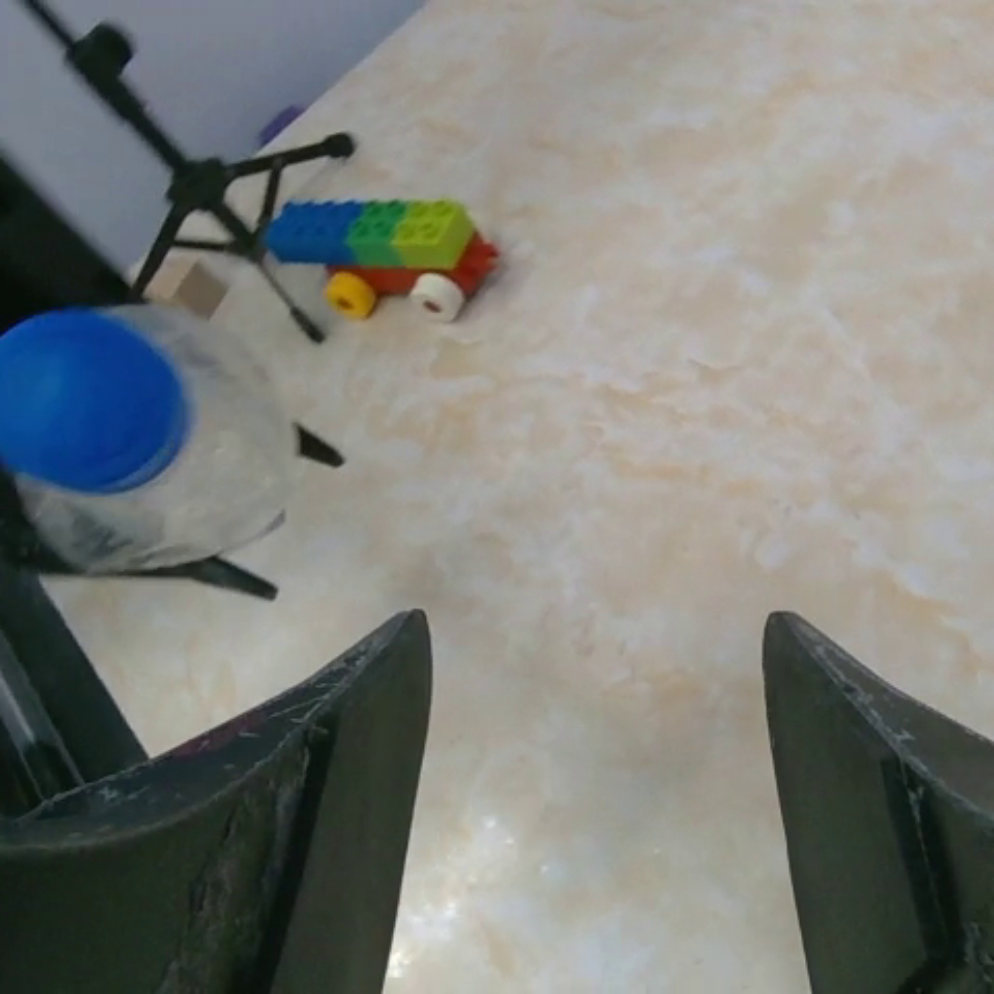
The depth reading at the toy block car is 47.6 cm.
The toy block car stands 5.1 cm high.
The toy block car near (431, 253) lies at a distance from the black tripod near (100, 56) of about 20.9 cm.
